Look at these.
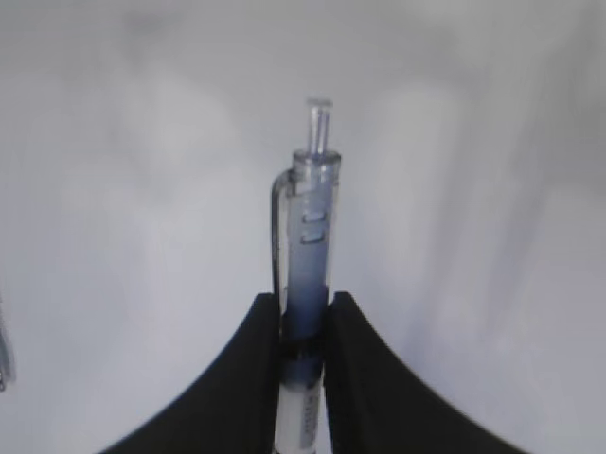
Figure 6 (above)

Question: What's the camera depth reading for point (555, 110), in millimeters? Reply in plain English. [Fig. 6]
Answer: Somewhere near 225mm.

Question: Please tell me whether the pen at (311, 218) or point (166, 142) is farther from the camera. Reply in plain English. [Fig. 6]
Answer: The farther one is point (166, 142).

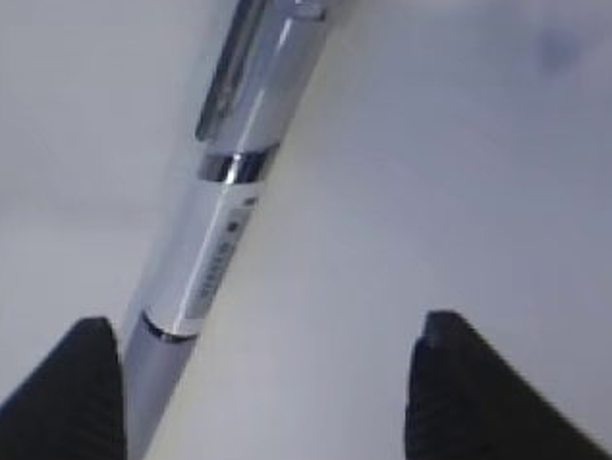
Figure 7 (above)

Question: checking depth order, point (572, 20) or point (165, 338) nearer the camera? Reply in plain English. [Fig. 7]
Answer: Point (572, 20) is the nearer one.

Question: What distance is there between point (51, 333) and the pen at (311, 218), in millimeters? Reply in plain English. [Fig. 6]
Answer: The distance is about 243mm.

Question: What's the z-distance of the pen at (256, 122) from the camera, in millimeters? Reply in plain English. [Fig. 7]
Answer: 158mm, roughly.

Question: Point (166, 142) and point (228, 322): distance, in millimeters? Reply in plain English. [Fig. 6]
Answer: Around 106mm, point to point.

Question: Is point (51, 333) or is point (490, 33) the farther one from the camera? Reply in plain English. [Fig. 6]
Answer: Point (51, 333) is deeper.

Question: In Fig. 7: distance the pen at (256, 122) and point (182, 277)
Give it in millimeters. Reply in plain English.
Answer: The distance is about 33mm.

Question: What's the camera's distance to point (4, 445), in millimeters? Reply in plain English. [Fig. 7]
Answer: Roughly 87mm from the viewpoint.

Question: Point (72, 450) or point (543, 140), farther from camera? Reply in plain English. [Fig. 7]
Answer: The more distant is point (543, 140).

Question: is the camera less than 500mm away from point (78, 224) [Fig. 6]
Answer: yes

